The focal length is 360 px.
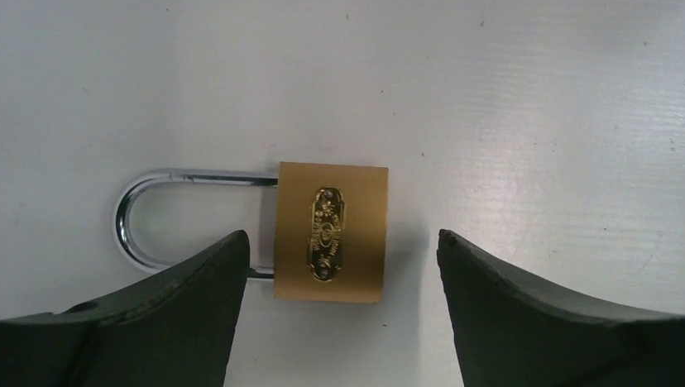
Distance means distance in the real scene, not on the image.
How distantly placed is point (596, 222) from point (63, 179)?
0.241 m

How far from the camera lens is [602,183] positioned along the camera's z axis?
163mm

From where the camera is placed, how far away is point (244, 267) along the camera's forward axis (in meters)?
0.142

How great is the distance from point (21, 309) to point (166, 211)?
76 mm

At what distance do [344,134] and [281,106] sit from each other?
0.031 meters

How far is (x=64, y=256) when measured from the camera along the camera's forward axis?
15.5cm

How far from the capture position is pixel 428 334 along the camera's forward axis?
0.160m

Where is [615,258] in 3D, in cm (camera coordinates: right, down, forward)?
(12.7, 3.0, 16.3)

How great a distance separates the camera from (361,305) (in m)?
0.159

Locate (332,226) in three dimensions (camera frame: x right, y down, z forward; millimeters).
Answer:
(-4, 14, 145)

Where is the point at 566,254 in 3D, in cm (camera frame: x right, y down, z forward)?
(10.4, 2.8, 16.2)

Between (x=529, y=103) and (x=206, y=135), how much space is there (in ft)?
0.481

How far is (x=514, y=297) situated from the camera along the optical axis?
0.264 feet

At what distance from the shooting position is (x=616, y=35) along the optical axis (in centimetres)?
16.3

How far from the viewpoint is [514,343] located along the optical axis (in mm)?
80

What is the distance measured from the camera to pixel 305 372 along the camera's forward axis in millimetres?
158

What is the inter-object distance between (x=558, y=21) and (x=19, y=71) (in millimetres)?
242
